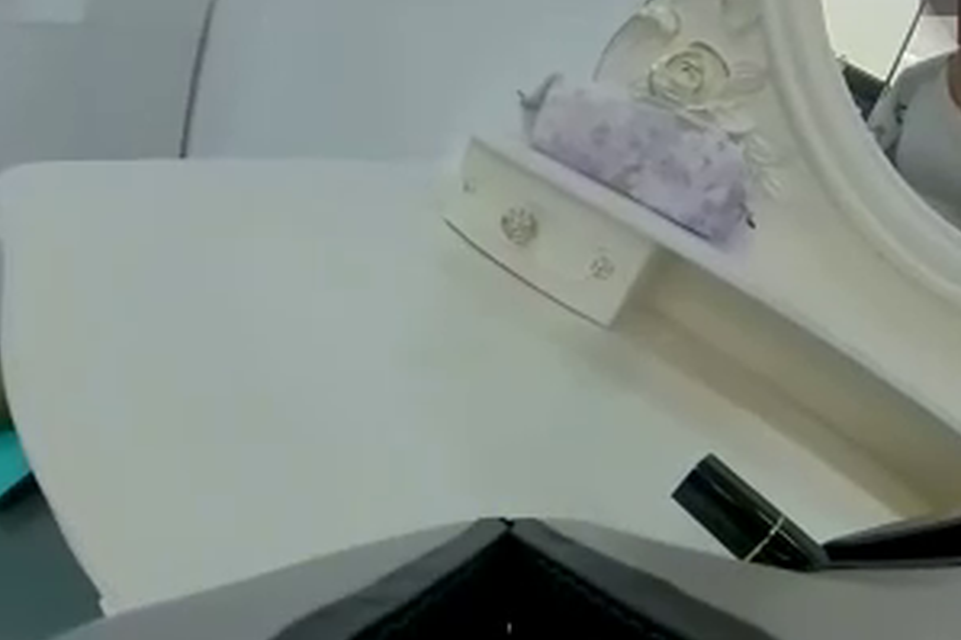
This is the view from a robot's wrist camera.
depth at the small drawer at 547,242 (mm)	342
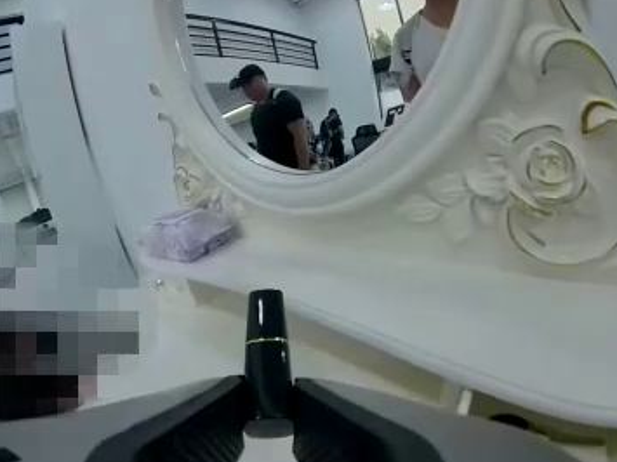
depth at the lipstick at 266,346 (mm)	115
